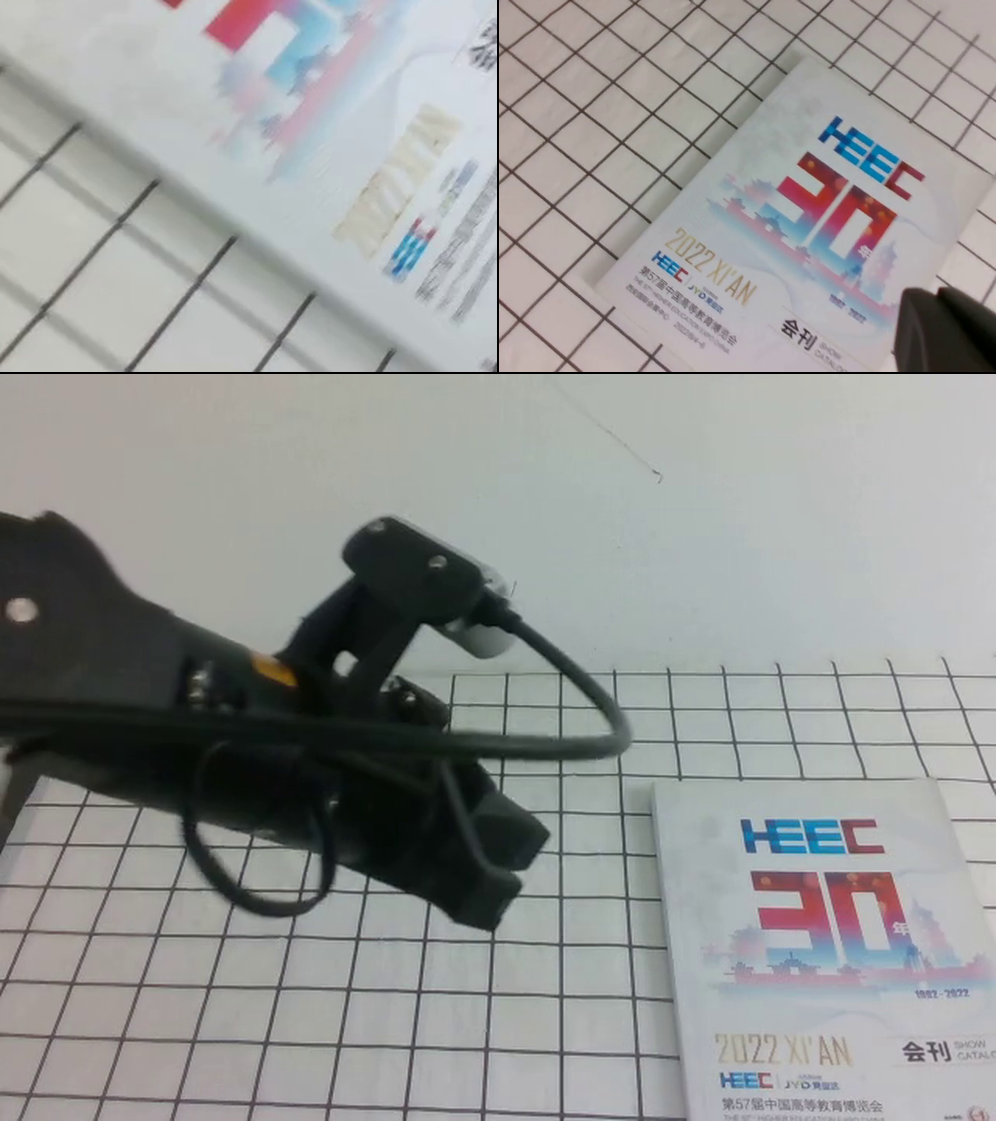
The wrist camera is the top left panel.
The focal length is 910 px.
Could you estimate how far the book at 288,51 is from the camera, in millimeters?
~413 millimeters

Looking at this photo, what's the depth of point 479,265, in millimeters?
~396 millimeters

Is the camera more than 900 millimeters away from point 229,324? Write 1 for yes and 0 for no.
0

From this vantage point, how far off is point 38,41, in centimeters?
~38.7 centimeters

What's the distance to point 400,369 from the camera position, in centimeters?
~38.4 centimeters

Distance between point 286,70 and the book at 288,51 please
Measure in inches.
~0.4 inches

